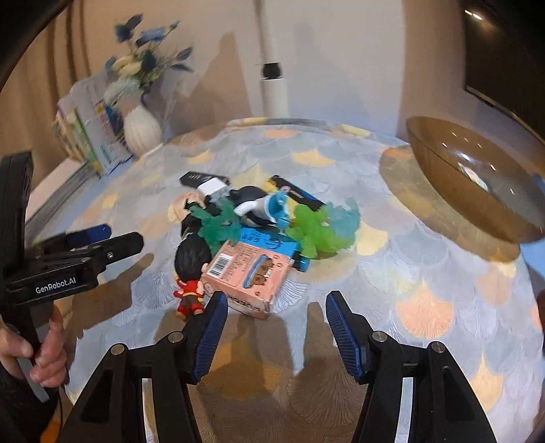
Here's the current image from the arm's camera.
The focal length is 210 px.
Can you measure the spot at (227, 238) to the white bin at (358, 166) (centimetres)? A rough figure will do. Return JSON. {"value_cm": null}
